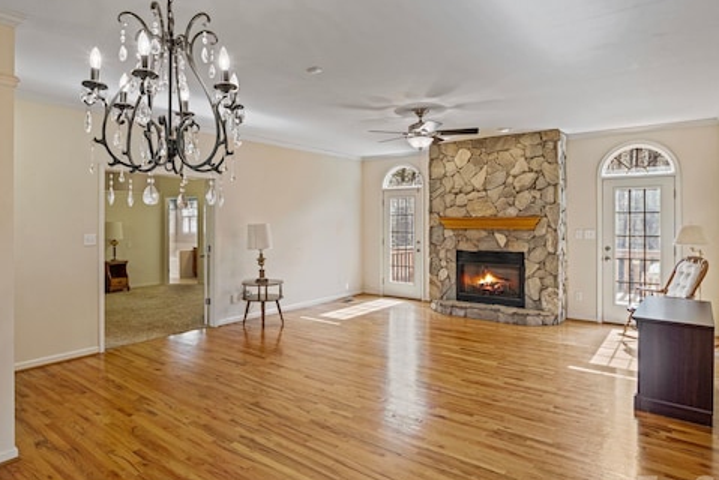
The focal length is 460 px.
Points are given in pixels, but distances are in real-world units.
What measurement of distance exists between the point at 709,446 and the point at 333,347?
3250 mm

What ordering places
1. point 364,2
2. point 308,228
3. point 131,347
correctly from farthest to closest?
1. point 308,228
2. point 131,347
3. point 364,2

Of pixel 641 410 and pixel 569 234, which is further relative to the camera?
pixel 569 234

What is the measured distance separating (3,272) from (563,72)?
4405 millimetres

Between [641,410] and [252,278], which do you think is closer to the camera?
[641,410]

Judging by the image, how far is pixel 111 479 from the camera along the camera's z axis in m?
2.43

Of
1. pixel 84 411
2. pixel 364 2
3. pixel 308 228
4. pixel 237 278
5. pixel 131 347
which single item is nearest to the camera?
pixel 364 2

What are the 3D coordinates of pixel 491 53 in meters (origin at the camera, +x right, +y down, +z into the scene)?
(0.96, -1.38, 3.52)

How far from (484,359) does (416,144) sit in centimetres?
240

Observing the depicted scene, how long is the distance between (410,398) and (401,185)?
211 inches

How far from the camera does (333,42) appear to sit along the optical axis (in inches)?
127

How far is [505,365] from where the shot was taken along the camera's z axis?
4741mm

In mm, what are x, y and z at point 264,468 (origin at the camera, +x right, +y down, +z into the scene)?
(-557, 1335, 2626)

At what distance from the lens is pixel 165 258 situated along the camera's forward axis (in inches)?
396

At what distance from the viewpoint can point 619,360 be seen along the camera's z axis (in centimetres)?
498

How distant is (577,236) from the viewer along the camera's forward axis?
689 cm

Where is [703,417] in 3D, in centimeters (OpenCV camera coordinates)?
(238, 124, 347)

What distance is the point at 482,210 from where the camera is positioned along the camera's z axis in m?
7.18

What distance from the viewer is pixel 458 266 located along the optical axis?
7482 millimetres

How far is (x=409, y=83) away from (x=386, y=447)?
3.00m

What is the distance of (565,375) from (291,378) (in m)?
2.52

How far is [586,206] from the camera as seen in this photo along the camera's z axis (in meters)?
6.79

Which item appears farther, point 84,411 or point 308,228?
point 308,228
